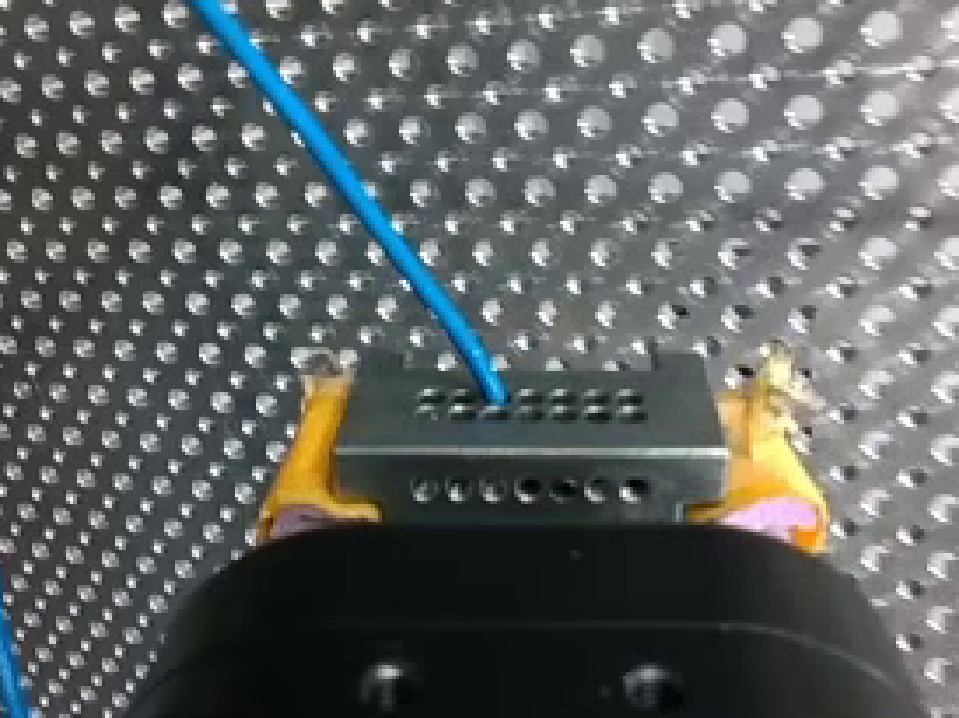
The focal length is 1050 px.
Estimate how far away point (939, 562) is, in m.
0.33
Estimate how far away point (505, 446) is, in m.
0.11
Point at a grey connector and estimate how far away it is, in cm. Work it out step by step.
Pixel: (523, 425)
Edge pixels: (337, 437), (722, 437)
Size in the image = 722 - 337 = 385 px
Actual size ~ 4.3 cm
Depth = focal length * actual size / size in the image = 1050 * 4.3 / 385 = 11.7 cm
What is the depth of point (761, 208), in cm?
30.2
